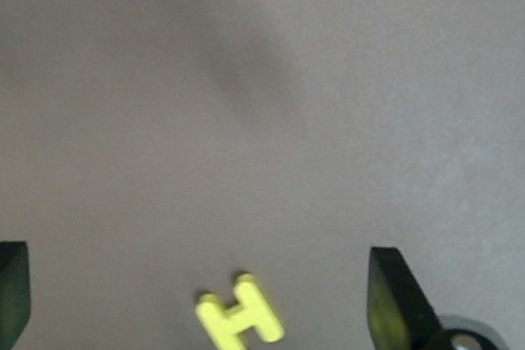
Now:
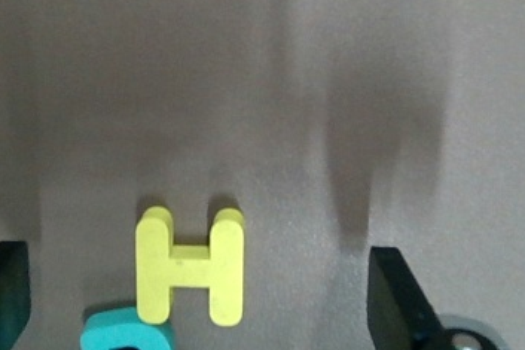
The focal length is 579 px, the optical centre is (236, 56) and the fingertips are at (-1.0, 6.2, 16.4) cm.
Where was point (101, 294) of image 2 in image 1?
out of view
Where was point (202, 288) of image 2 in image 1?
[250, 327]
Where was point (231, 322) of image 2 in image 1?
[277, 337]
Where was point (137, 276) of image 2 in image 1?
[212, 336]
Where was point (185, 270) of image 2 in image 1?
[236, 321]
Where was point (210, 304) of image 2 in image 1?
[260, 334]
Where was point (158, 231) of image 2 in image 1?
[210, 308]
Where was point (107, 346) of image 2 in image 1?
out of view
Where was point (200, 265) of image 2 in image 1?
[243, 315]
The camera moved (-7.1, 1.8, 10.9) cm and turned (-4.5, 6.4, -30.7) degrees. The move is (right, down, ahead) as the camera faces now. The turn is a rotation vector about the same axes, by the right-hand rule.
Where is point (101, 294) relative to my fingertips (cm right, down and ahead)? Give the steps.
In image 1: out of view, so can't triangulate
Estimated depth: about 16.8 cm
Right of the camera = (x - centre x) * depth / focal length = (101 - 236) * 16.8 / 579 = -3.9 cm
Down from the camera = (y - centre y) * depth / focal length = (294 - 56) * 16.8 / 579 = 6.9 cm
From the fingertips = (right, down, depth) - fingertips = (-3.9, 6.9, 16.8) - (-1.0, 6.2, 16.4) = (-2.9, 0.7, 0.4) cm
Between the fingers? maybe
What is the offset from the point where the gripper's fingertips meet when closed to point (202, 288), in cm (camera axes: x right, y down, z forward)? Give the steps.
In image 1: (250, 327)
Lens distortion: small
With the camera's turn undone = (250, 327) rotated by (4.5, -6.4, 30.7) degrees = (62, 233)
Parallax in x = 62 - 202 = -140 px
Pixels from centre = 62 - 236 = -174 px
Depth = (focal length * move right - pixels from centre * move ahead) / parallax = (579 * (-7.1) - (-174) * 10.9) / (-140) = (-4110.9 - (-1896.6)) / (-140) = -2214.3 / (-140) = 15.8 cm
Right of the camera = (x - centre x) * depth / focal length = (202 - 236) * 15.8 / 579 = -0.9 cm
Down from the camera = (y - centre y) * depth / focal length = (288 - 56) * 15.8 / 579 = 6.3 cm
From the fingertips = (right, down, depth) - fingertips = (-0.9, 6.3, 15.8) - (-1.0, 6.2, 16.4) = (0.1, 0.1, -0.6) cm
Between the fingers? yes
